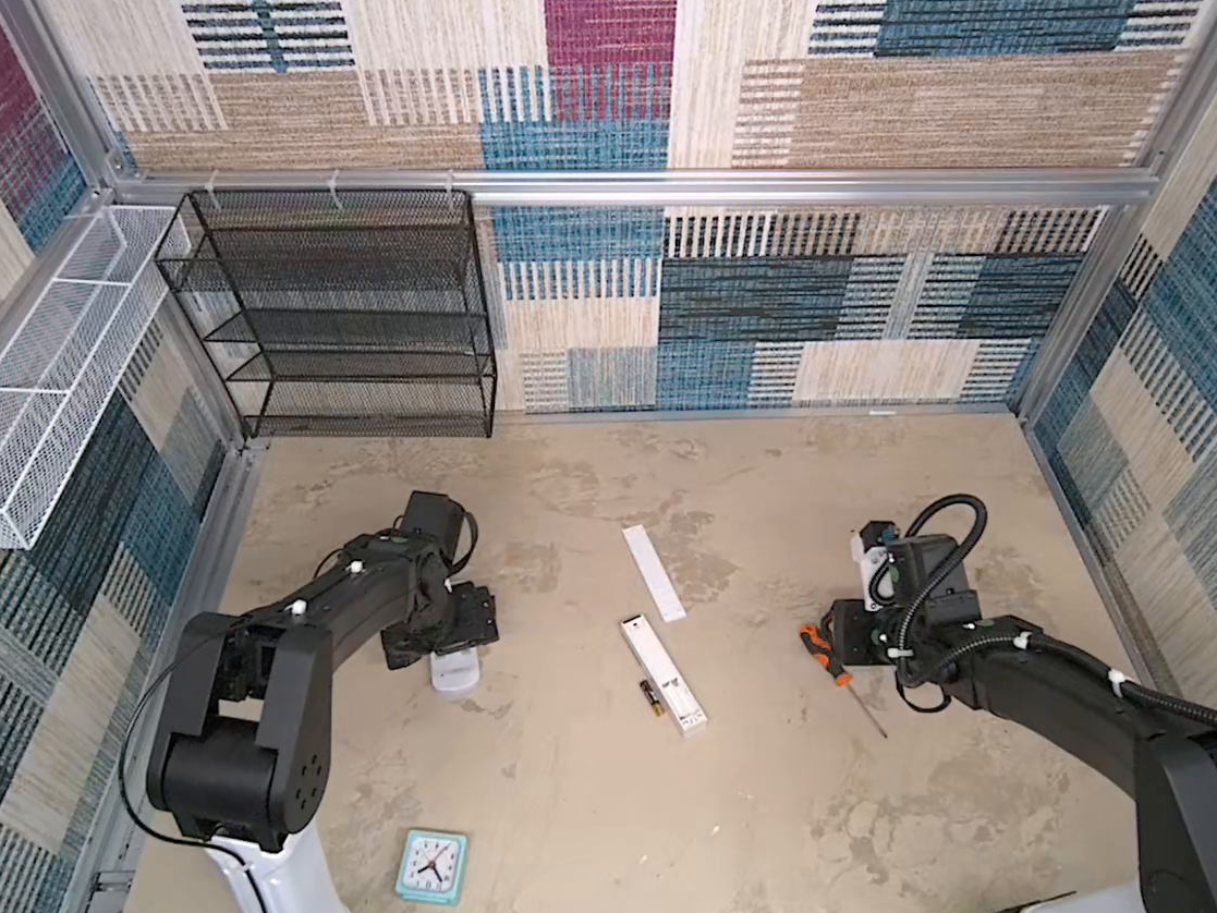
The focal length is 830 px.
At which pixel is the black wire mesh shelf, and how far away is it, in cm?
(324, 313), 112.9 cm
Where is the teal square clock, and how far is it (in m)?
(431, 862), 0.814 m
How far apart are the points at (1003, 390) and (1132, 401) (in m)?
0.24
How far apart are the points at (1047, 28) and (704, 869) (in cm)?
94.3
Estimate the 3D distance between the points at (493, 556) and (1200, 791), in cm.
79.0
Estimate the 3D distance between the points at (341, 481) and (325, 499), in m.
0.04
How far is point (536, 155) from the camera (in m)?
0.97
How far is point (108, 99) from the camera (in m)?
0.89
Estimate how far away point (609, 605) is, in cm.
104.4
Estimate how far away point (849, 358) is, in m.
1.23
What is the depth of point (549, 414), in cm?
127.5
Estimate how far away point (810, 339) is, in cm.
120.5
